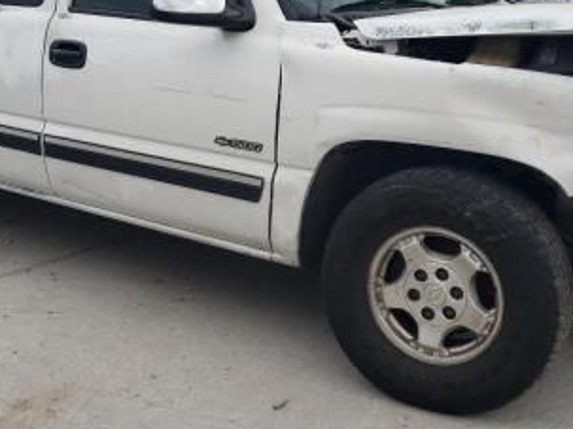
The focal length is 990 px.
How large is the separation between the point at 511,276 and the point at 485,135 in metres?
0.46

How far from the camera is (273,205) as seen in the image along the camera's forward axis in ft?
12.2

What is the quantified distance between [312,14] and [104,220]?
2.50m

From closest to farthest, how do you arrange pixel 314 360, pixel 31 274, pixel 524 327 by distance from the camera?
pixel 524 327 < pixel 314 360 < pixel 31 274

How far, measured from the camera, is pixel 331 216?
374cm

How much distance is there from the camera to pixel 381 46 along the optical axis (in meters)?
3.49

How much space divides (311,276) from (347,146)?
4.90 ft

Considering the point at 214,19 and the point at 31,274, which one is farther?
the point at 31,274

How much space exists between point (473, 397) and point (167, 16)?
5.73 ft

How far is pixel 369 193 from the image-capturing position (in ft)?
11.2

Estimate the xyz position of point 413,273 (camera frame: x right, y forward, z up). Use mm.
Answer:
(430, 3392, -196)

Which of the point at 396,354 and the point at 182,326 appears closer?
the point at 396,354

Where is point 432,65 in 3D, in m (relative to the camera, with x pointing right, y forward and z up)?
(0.48, 3.25, 0.49)

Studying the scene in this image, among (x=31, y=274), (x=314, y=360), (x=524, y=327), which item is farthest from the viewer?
(x=31, y=274)

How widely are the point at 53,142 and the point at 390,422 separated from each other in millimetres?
1963

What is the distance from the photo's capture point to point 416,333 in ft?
11.3

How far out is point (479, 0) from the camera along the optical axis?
4193 millimetres

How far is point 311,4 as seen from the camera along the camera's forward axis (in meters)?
3.66

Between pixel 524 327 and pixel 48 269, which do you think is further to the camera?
pixel 48 269

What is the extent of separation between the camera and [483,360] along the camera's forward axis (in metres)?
3.29

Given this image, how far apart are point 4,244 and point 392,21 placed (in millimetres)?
2737

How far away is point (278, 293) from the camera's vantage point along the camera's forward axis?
4.63 meters

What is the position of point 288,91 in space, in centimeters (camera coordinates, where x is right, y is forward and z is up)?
(1, 357, 45)
